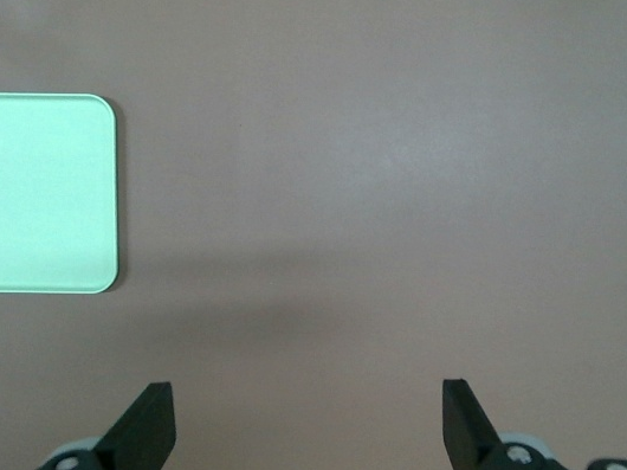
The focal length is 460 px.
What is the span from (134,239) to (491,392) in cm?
53.2

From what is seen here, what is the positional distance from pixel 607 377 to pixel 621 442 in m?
0.096

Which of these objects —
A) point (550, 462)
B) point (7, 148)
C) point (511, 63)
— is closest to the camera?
point (550, 462)

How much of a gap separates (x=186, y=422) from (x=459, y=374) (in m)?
0.383

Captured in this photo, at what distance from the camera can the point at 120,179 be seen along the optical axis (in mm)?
627

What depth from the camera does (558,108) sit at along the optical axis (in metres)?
0.585

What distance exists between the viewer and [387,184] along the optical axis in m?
0.607

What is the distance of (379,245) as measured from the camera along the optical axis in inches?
24.21

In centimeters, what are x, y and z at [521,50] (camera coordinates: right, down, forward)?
(27.5, -24.5, 58.2)

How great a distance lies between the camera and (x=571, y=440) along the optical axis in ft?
2.043

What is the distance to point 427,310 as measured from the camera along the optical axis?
0.619 meters

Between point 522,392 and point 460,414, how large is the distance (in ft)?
1.905

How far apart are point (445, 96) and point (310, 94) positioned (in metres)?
0.179

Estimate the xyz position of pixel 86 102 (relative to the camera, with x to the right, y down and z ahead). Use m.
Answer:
(-0.301, -0.176, 0.617)

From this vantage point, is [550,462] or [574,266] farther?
[574,266]

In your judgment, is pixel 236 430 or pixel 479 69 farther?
pixel 236 430

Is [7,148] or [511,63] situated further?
[7,148]

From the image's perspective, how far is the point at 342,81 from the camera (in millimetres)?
599

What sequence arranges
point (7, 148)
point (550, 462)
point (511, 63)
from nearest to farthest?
point (550, 462) < point (511, 63) < point (7, 148)

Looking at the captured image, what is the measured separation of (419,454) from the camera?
63.6cm

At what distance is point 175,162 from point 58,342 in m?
0.297

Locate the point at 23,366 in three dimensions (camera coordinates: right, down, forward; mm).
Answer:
(-400, 181, 656)

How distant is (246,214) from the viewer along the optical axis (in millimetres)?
621
